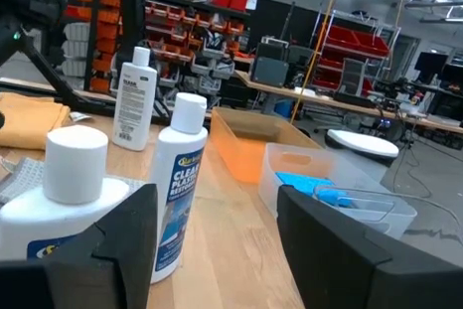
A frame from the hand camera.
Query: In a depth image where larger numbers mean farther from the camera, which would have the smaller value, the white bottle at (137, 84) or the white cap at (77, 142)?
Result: The white cap
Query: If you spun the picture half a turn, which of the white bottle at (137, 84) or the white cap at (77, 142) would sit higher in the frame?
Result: The white cap
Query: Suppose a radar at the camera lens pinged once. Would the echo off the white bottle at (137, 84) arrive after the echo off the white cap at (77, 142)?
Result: Yes
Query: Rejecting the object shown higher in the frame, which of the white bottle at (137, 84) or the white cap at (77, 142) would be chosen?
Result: The white cap
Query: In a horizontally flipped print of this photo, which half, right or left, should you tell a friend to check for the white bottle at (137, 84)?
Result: Right
